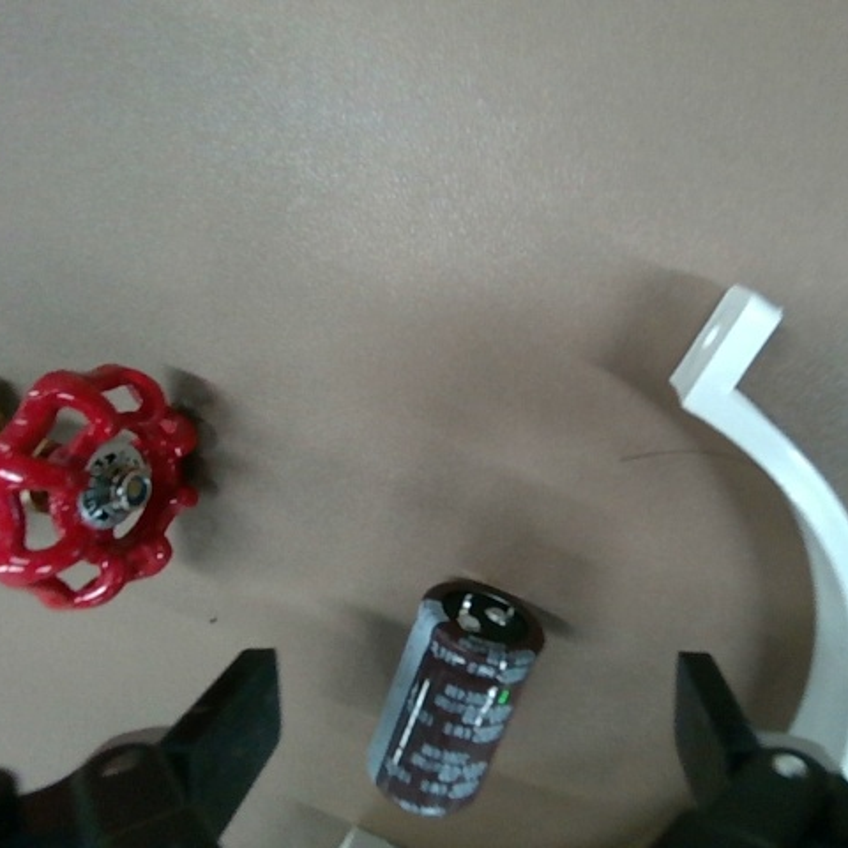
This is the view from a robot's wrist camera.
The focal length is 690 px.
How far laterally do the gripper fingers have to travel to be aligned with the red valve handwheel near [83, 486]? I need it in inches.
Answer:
Left 2.8 in.
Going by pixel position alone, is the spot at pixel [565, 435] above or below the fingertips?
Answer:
Above.
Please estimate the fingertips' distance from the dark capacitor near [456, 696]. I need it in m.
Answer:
0.012 m.
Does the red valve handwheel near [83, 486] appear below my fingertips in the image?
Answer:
No.
